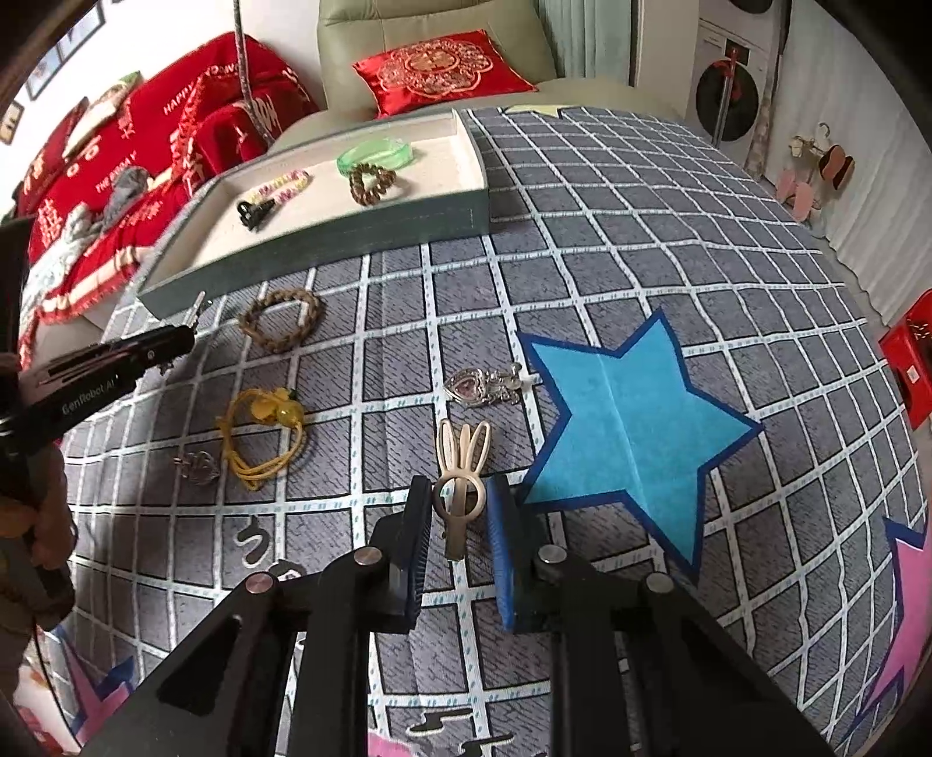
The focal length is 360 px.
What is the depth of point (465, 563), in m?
0.13
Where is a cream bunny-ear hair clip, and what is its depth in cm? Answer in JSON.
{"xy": [458, 461], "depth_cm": 13.7}
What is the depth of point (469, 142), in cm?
24.4
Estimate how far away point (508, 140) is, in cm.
30.0
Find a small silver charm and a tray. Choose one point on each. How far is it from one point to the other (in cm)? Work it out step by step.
Small silver charm: at (473, 387), depth ~ 15.9 cm
Tray: at (438, 198), depth ~ 18.6 cm
Difference across the image ~ 11.3 cm
Depth difference = 18.6 - 15.9 = 2.7 cm
Total distance = sqrt(difference across the image**2 + depth difference**2) = sqrt(11.3**2 + 2.7**2) = 11.6 cm
